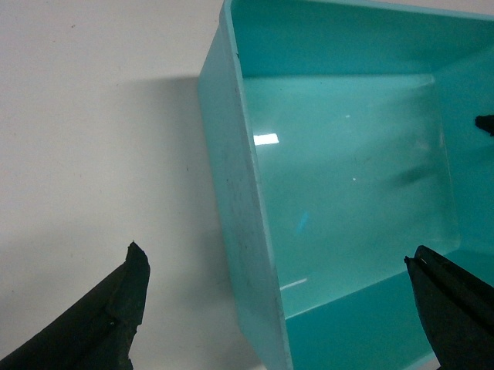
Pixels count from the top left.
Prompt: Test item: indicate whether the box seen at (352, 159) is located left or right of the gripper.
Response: right

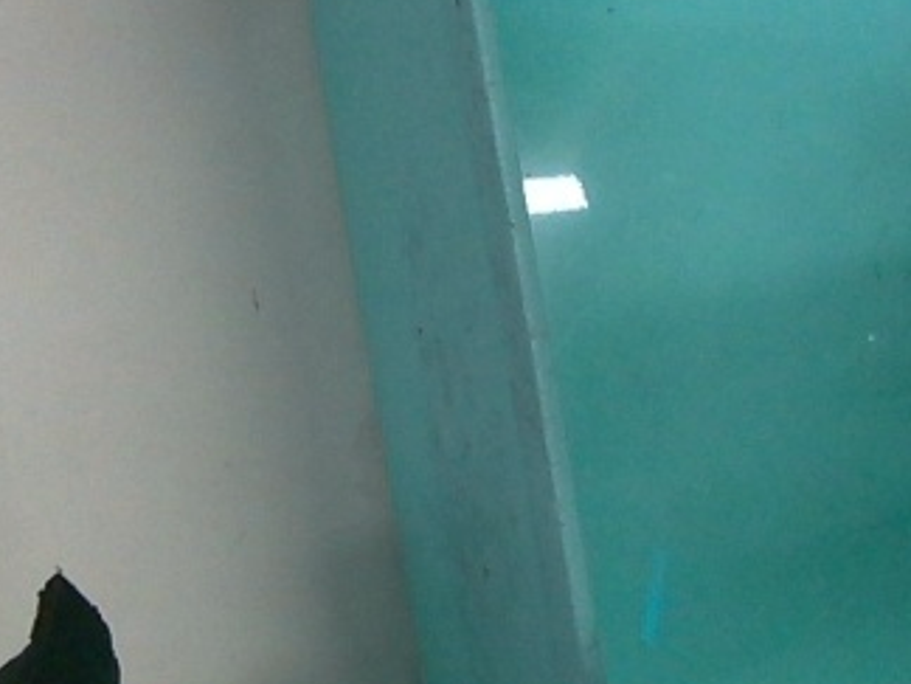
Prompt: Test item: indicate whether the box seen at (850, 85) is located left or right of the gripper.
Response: right

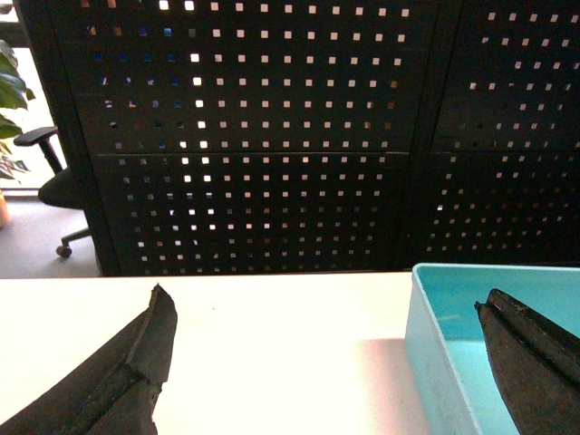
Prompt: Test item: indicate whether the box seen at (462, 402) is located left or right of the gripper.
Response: right

